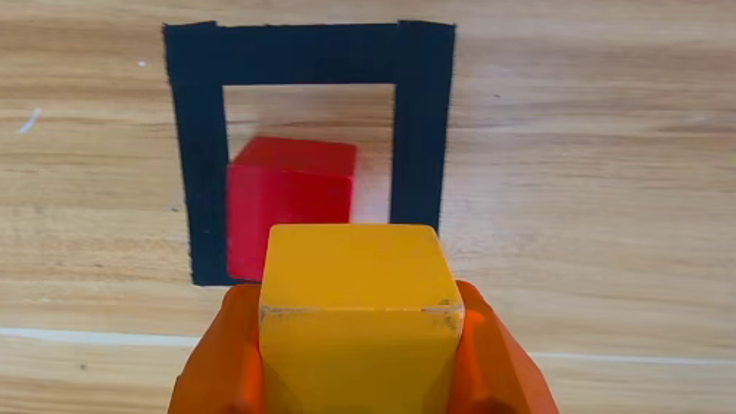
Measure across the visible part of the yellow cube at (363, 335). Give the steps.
Physical size ≈ 4.1 cm
Endpoints: (259, 335), (460, 335)
Size in pixels = 460 − 259 = 201 px
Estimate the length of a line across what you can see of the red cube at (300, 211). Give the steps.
Physical size ≈ 3.9 cm
Endpoints: (227, 205), (349, 216)
Size in pixels = √((349 − 227)² + (216 − 205)²) = 122 px
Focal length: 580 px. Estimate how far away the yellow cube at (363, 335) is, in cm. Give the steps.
Depth = focal length × physical size / size in pixels = 580 × 4.1 / 201 = 11.8 cm
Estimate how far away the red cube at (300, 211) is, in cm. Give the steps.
Depth = focal length × physical size / size in pixels = 580 × 3.9 / 122 = 18.5 cm
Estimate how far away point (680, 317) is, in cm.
23.3
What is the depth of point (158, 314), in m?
0.256
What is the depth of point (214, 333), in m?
0.125
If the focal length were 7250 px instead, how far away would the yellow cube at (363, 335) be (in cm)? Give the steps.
Depth = focal length × physical size / size in pixels = 7250 × 4.1 / 201 = 147.9 cm
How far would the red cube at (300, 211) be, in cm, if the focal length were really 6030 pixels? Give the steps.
Depth = focal length × physical size / size in pixels = 6030 × 3.9 / 122 = 192.8 cm
